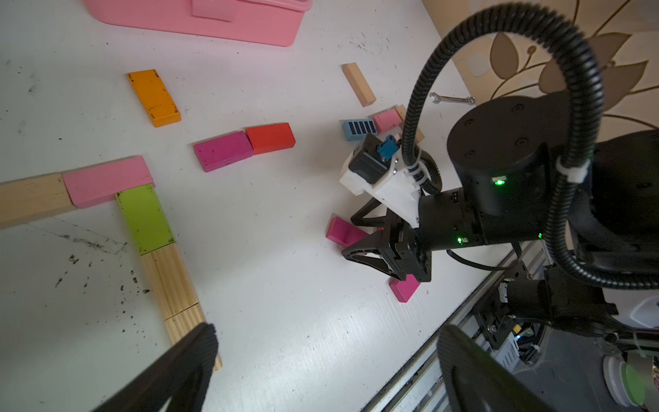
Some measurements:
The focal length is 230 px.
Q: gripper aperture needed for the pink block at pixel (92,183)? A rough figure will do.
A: 3 cm
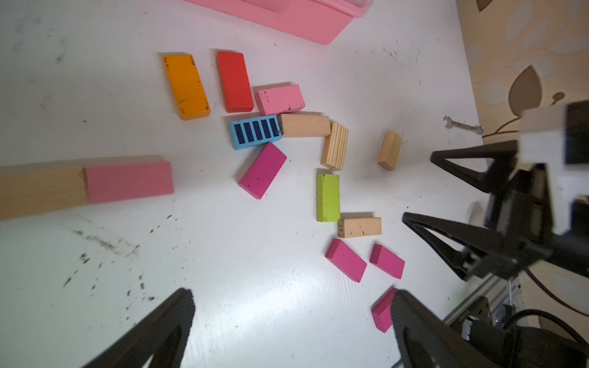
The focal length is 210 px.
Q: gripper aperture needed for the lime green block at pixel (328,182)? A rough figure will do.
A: 3 cm
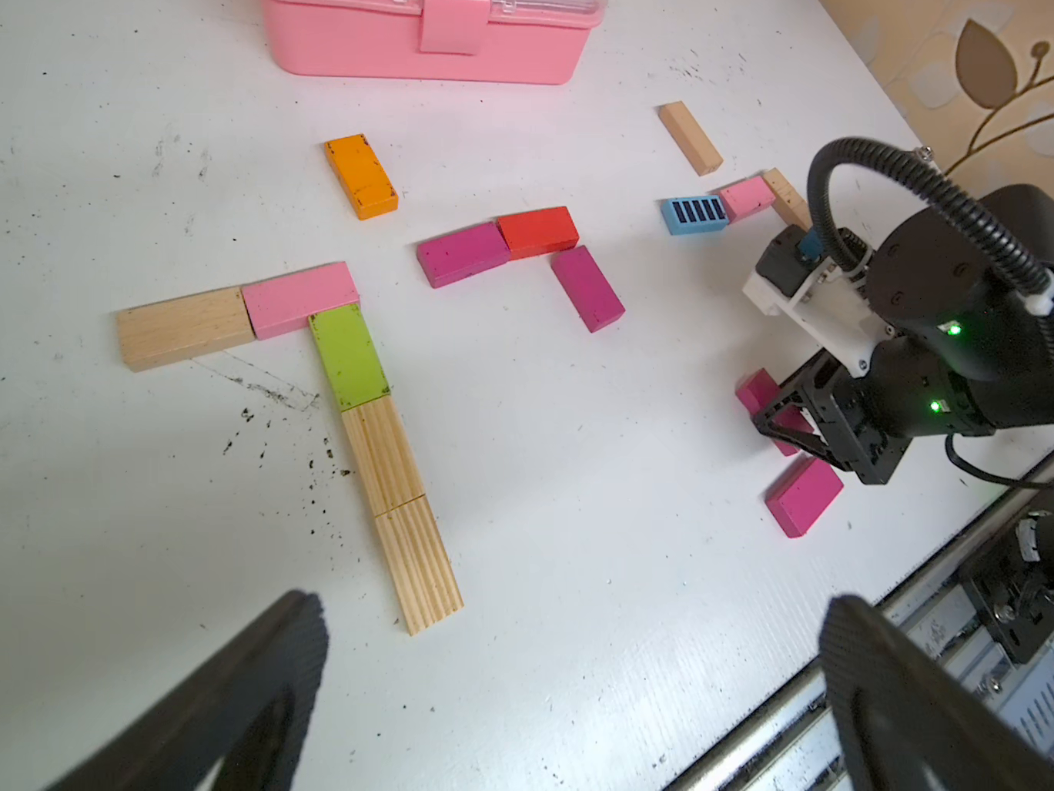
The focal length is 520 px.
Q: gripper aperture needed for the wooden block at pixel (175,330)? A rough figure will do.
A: 3 cm
